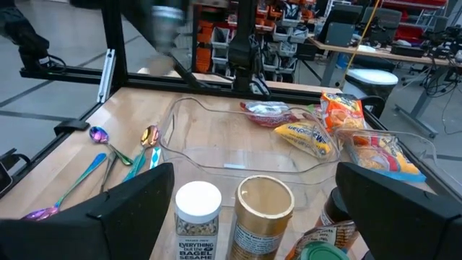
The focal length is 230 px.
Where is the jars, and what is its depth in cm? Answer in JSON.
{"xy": [248, 212], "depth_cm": 20.4}
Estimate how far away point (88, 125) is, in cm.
49.0
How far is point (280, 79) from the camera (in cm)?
235.5
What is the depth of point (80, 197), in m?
0.34
